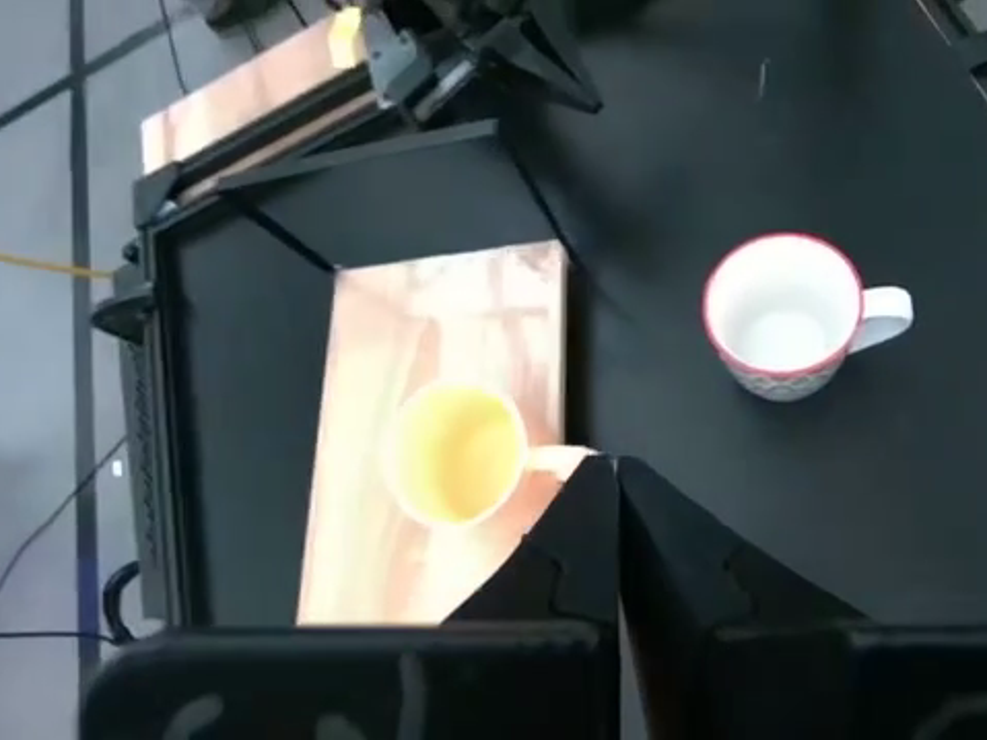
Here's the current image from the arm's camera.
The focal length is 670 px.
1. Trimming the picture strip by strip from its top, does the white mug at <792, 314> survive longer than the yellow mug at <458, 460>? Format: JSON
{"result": "no"}
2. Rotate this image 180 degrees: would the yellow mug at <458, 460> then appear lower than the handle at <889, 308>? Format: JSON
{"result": "no"}
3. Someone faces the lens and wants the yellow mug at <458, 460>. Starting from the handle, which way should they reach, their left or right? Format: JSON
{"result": "right"}
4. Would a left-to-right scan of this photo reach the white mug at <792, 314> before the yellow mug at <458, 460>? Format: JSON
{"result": "no"}
